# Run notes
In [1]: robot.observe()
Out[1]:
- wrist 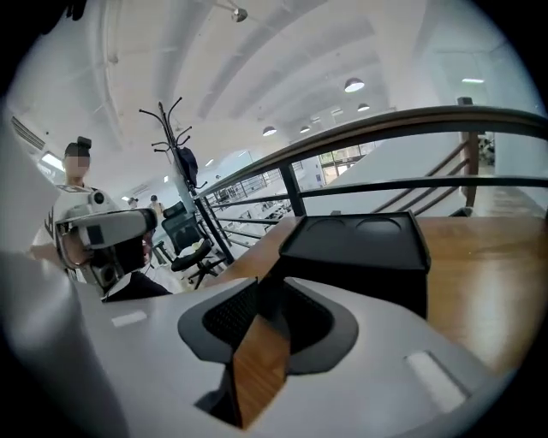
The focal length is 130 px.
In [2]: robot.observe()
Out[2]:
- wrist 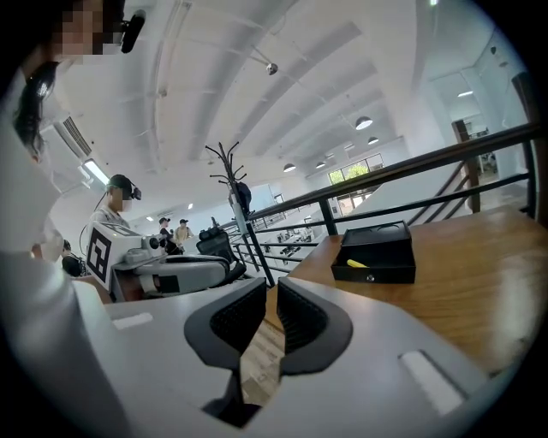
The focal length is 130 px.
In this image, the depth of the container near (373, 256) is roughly 0.361 m.
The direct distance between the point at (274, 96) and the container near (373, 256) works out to 3.943 m.
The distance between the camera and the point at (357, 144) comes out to 4.707 m.
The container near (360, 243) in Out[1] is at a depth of 0.192 m.
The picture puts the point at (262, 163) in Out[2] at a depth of 5.330 m.
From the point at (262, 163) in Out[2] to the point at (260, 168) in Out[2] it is 0.271 m.
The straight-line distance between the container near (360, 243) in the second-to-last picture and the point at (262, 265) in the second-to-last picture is 0.257 m.
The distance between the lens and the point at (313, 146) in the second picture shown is 5.259 m.
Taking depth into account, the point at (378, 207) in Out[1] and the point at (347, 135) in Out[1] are 1.807 m apart.
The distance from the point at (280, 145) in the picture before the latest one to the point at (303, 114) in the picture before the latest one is 1.715 m.
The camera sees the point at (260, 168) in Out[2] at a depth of 5.294 m.
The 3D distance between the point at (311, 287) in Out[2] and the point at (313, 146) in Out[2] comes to 6.285 m.
